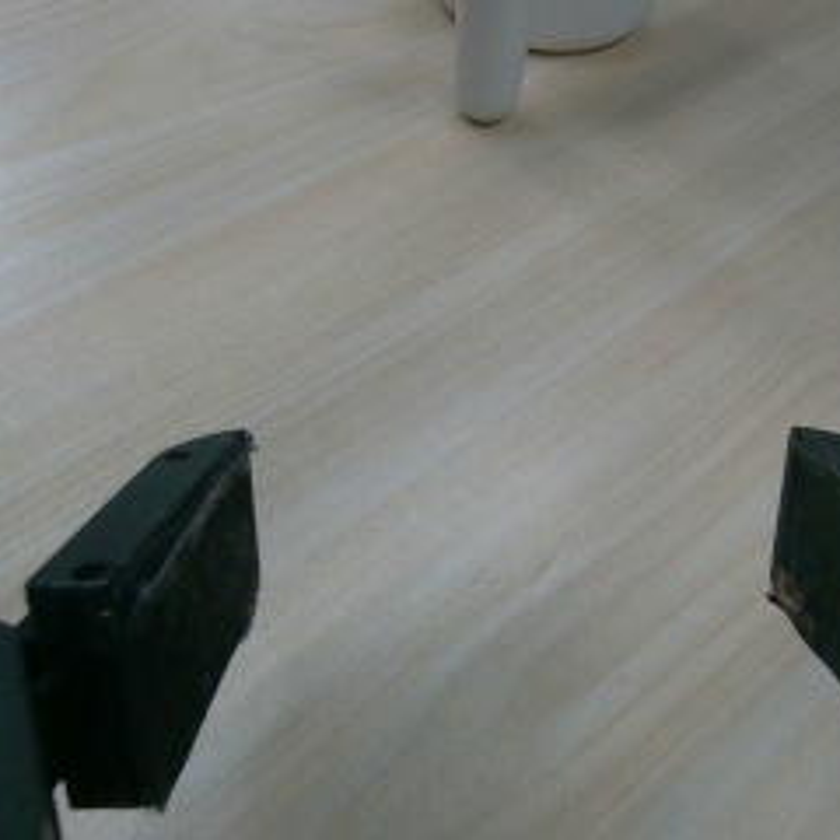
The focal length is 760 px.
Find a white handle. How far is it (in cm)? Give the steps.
Location: (481, 68)
Edges: (456, 61), (523, 61)
Size in pixels = 523 - 456 = 67 px
Real size ≈ 1.7 cm
Distance = focal length × real size / size in pixels = 760 × 1.7 / 67 = 19.3 cm
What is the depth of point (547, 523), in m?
0.14
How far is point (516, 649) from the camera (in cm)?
13.0
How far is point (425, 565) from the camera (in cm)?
13.7
